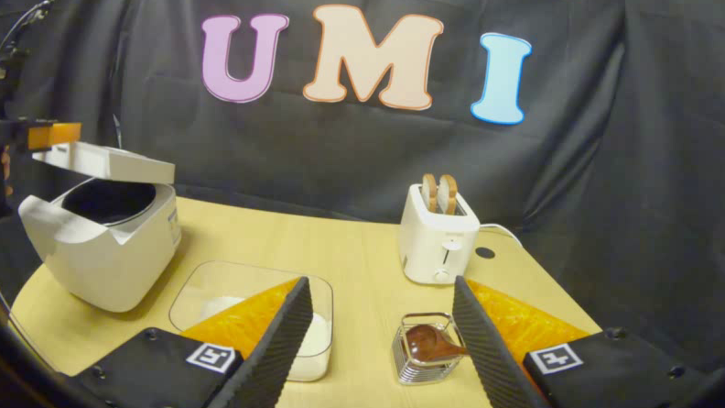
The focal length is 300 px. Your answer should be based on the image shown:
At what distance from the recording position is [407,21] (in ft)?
2.097

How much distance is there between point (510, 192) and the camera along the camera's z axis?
83.7 cm

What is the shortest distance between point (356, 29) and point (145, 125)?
2.368 ft

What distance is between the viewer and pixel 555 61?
2.233ft

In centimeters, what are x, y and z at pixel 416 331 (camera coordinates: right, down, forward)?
(6.6, 19.2, 34.5)

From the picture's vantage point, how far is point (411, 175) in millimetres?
846

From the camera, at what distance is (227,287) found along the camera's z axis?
426 millimetres

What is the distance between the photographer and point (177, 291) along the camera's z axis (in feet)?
1.413

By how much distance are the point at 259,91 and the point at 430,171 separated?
565 millimetres

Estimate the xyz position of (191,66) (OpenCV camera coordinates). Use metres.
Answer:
(-0.513, -0.422, 0.650)

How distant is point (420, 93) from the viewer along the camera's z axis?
0.735 metres

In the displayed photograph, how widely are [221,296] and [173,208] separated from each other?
19.5 cm

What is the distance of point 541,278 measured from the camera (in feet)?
1.963

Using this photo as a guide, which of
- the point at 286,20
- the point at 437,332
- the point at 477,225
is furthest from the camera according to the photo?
the point at 286,20

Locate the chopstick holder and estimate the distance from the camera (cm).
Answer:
(423,369), 30.6 cm

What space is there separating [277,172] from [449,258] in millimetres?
567

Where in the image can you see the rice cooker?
[102,245]

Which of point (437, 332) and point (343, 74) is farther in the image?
point (343, 74)

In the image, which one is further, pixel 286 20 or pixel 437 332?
pixel 286 20
